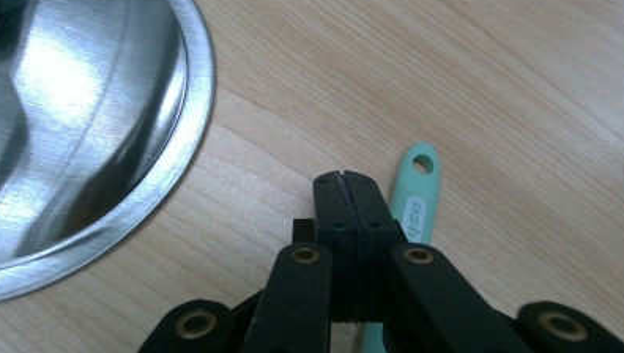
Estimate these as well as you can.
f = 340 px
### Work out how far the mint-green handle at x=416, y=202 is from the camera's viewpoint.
4.4in.

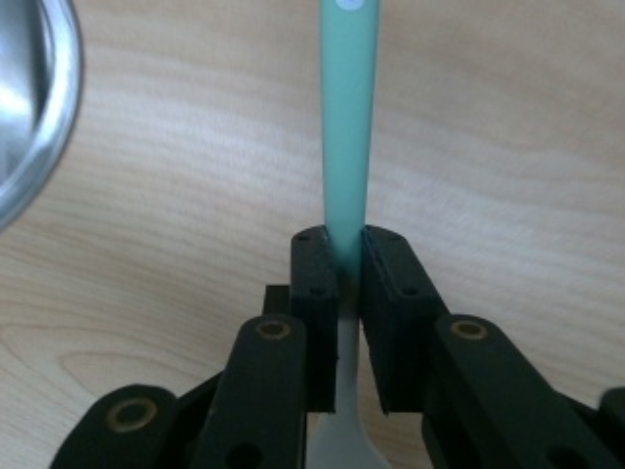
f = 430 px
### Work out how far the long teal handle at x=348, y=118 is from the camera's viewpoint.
3.1in.

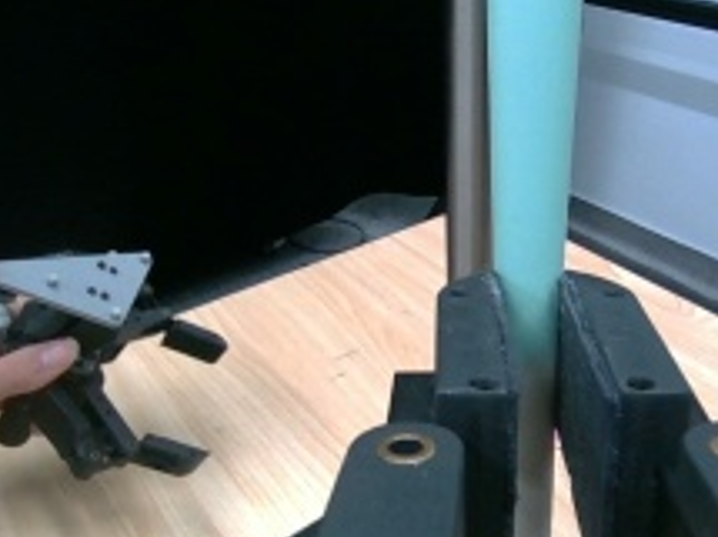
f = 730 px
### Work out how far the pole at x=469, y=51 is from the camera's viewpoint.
7.4in.

